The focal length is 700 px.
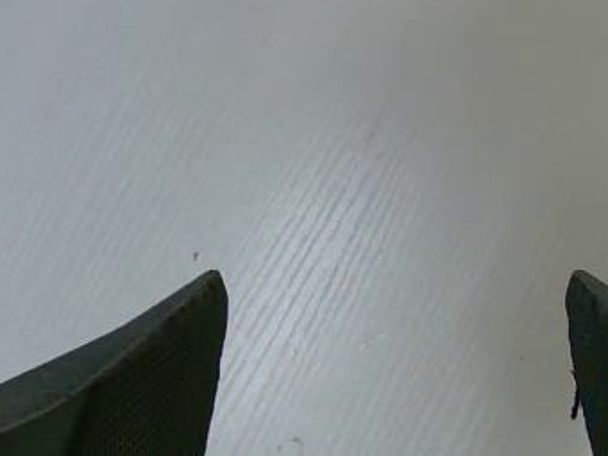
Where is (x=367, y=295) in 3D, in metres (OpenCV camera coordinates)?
(0.025, 0.026, 0.268)

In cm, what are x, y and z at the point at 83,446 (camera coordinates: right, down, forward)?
(-2.6, 2.6, 8.9)

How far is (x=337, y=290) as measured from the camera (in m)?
0.272

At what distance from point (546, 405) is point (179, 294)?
0.525ft

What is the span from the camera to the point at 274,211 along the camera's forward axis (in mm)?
282

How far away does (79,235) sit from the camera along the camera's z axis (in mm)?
312

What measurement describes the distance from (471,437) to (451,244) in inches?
2.78

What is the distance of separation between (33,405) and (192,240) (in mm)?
207

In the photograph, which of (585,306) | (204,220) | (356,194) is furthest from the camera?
(204,220)

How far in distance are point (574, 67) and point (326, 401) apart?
15.7 cm

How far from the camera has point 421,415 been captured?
0.259 metres

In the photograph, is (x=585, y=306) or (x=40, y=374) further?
(x=585, y=306)

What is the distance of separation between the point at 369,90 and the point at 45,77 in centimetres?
14.8

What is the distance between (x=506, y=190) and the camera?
0.251 m

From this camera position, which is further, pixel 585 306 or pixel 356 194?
pixel 356 194

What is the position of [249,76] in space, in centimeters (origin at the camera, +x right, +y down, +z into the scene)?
(-2.2, -6.2, 28.9)

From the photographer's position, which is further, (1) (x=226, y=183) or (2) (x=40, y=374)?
(1) (x=226, y=183)

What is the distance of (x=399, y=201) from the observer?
265mm

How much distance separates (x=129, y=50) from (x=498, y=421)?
21.4 centimetres

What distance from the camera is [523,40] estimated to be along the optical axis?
0.252m

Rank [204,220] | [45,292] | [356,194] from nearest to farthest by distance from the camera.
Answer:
[356,194], [204,220], [45,292]

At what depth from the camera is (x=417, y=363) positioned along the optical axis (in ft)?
0.853

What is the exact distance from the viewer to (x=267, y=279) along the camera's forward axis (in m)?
0.282
